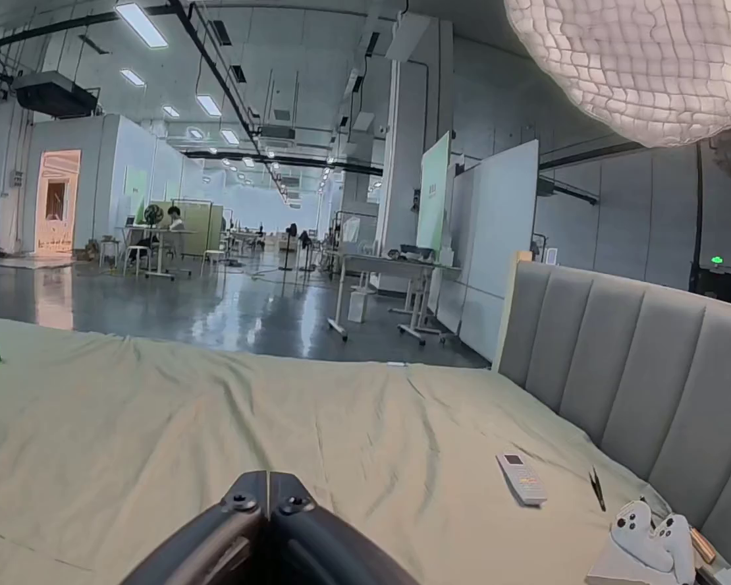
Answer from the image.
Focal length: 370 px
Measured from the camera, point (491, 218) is 325 centimeters away.
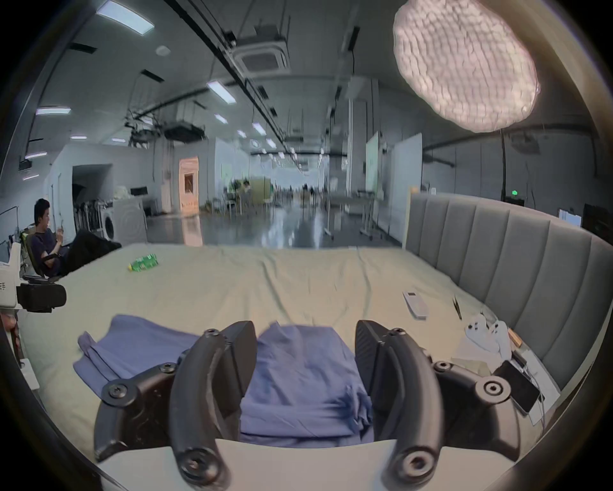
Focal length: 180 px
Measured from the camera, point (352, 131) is 498 centimeters away.
